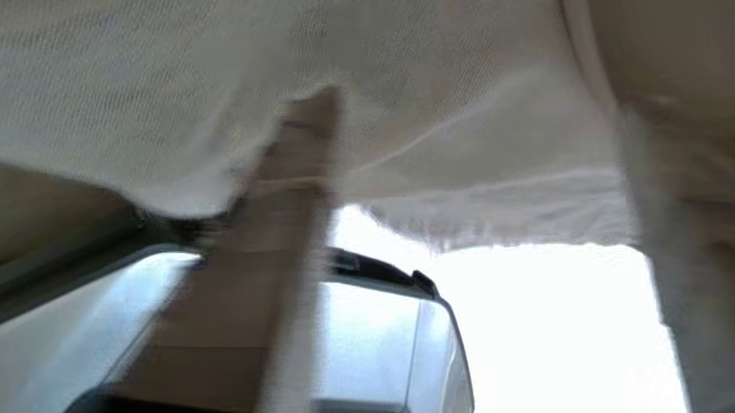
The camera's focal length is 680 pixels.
Q: What distance separates the spot at (34, 327) from the spot at (358, 58) in inches?
A: Approx. 12.3 inches.
Q: Tell me how far it is between the spot at (533, 37) and the spot at (67, 91). (in inches)
A: Approx. 4.3 inches.
Q: In terms of distance to the camera, which is greater: the spot at (67, 91) or the spot at (358, 58)?
A: The spot at (358, 58).
Q: distance the spot at (165, 34) and the spot at (199, 92)
(in inches)
A: Approx. 0.7 inches.
Q: If I'm looking through this camera, how far away is the spot at (199, 92) in inches?
A: Approx. 5.7 inches.
Q: depth check: the spot at (165, 34) vs the spot at (34, 327), which is farther
A: The spot at (34, 327).
